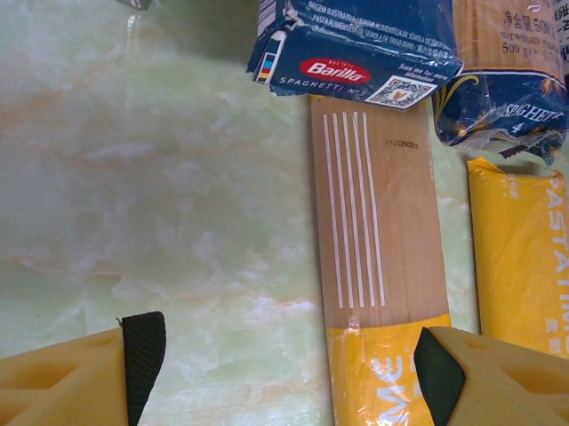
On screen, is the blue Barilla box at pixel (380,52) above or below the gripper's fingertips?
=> above
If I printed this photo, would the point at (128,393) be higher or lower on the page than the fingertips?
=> lower
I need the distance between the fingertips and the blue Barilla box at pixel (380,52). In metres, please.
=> 0.091
